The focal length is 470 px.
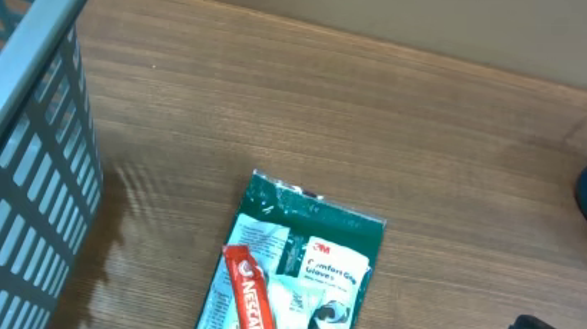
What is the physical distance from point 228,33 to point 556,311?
17.60 inches

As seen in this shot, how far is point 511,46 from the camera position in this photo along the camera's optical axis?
21.56 inches

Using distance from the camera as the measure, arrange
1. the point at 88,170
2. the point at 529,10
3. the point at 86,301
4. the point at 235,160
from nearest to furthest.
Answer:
the point at 88,170 → the point at 86,301 → the point at 235,160 → the point at 529,10

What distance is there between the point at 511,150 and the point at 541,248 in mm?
110

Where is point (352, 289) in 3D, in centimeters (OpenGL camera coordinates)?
(5.3, -11.3, -42.1)

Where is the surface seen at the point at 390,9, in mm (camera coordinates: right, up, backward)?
(106, 171, -527)

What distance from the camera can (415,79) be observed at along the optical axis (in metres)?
0.550

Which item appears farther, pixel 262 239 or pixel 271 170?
pixel 271 170

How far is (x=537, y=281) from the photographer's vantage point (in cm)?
47.1

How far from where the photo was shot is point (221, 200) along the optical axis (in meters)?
0.449

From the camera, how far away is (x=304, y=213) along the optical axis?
17.54 inches

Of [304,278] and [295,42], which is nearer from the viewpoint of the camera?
[304,278]

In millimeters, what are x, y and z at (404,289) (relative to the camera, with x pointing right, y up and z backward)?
(104, -119, -443)

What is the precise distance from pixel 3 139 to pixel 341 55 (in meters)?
0.432

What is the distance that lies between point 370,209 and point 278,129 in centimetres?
12.6

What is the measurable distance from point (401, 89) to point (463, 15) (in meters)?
0.100

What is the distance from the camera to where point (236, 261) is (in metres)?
0.375

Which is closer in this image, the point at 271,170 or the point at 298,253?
the point at 298,253

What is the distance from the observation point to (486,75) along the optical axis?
1.869 ft

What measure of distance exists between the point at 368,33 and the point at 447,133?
0.150m

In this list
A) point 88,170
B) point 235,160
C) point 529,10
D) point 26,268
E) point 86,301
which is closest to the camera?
point 26,268

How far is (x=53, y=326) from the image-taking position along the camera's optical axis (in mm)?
377

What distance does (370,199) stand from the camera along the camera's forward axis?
1.562 ft
